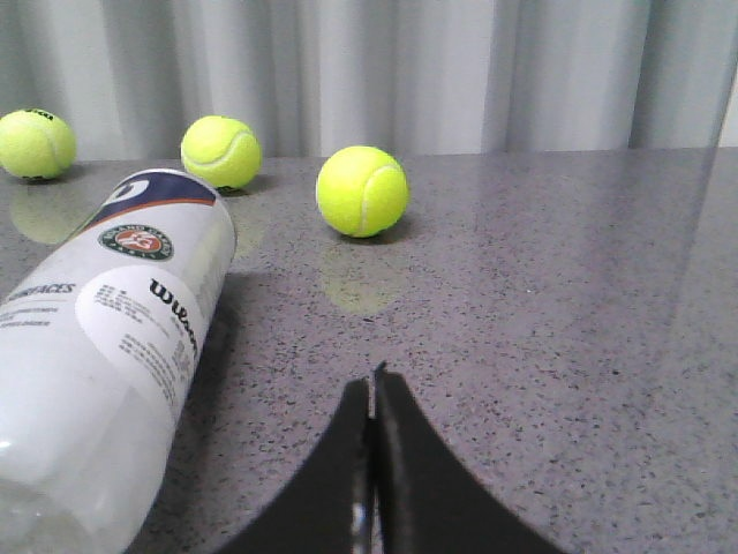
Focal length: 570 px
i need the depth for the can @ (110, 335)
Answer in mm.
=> Depth: 178 mm.
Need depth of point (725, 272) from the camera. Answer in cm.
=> It's about 37.5 cm away.
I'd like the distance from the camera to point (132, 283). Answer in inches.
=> Close to 8.1 in.
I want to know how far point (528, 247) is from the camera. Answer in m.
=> Its depth is about 0.409 m.
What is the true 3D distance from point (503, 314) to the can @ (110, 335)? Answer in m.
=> Best guess: 0.214 m.
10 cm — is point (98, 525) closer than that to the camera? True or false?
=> False.
